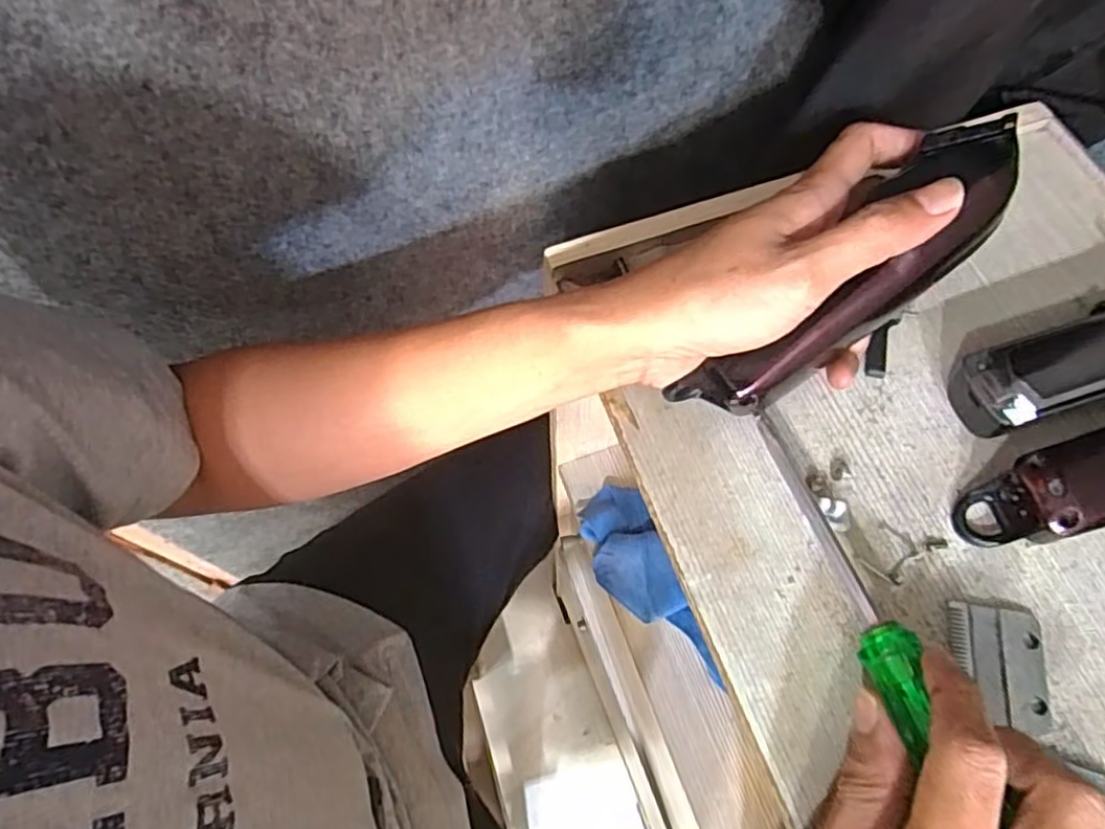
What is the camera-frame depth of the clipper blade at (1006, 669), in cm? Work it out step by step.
Opposite edges: (948, 602), (1047, 734)
True span across the line of sight ≈ 6.5 cm
Apparent span = √((1047 − 948)² + (734 − 602)²) = 165 px
Focal length ≈ 700 px
Depth = focal length × true span ÷ apparent span = 700 × 6.5 ÷ 165 = 27.6 cm
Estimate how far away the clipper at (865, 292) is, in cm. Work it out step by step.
Opposite edges: (711, 404), (1017, 114)
True span across the line of sight ≈ 18.0 cm
Apparent span = √((1017 − 711)² + (404 − 114)²) = 422 px
Depth = focal length × true span ÷ apparent span = 700 × 18.0 ÷ 422 = 29.9 cm
